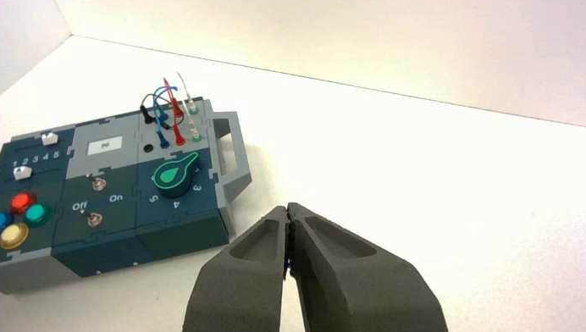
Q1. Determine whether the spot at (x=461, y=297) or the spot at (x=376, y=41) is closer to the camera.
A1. It's the spot at (x=461, y=297).

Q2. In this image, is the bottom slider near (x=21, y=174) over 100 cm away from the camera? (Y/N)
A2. N.

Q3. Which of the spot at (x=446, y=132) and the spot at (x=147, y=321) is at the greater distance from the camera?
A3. The more distant is the spot at (x=446, y=132).

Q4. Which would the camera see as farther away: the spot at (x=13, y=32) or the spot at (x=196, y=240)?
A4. I think the spot at (x=13, y=32).

